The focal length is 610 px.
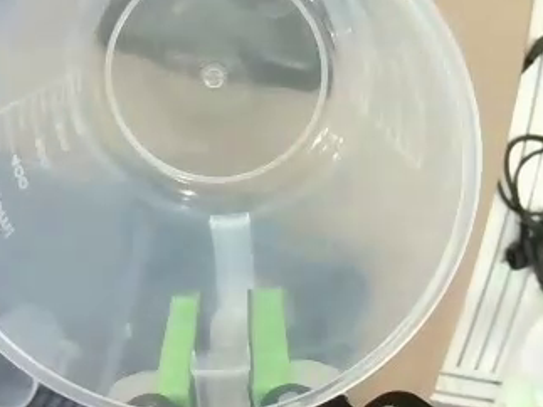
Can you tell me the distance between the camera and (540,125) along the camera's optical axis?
0.806 metres

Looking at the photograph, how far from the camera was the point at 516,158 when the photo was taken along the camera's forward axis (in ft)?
2.645

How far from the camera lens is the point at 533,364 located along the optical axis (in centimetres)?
82.1

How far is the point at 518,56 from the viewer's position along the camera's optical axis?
65.9 cm

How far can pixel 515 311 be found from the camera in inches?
33.30

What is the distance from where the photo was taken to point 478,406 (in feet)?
2.847

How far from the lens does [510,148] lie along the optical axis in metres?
0.802

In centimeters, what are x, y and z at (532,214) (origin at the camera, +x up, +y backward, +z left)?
(-1.9, -81.4, -37.0)

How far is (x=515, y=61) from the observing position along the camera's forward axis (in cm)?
66.0

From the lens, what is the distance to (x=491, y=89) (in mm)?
665

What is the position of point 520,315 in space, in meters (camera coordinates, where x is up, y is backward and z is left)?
(-0.166, -0.846, -0.370)
